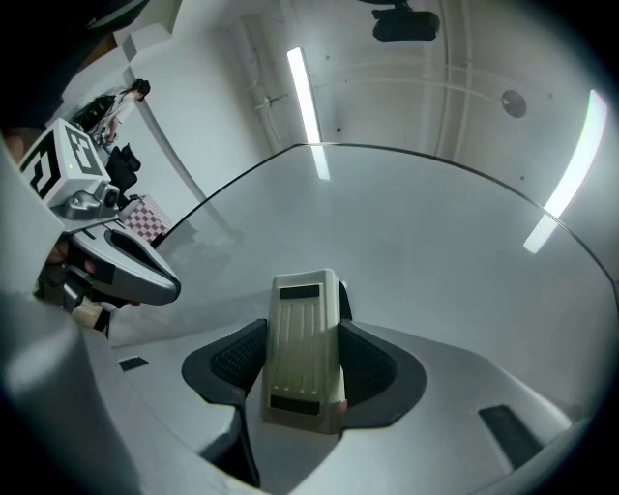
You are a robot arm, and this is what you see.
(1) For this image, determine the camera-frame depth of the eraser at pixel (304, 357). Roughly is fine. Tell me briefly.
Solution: I'd estimate 0.1 m.
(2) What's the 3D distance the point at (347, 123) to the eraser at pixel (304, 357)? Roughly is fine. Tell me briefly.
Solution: Estimated: 2.7 m.
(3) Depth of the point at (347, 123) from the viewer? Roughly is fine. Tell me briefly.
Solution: 1.8 m, roughly.
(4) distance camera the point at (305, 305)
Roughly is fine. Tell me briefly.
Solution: It's about 0.1 m away.
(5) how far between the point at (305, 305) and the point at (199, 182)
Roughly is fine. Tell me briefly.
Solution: It comes to 2.9 m.
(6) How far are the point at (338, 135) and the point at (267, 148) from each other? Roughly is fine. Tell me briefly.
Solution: Estimated: 1.5 m.
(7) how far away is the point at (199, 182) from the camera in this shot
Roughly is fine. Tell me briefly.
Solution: 2.0 m or so.
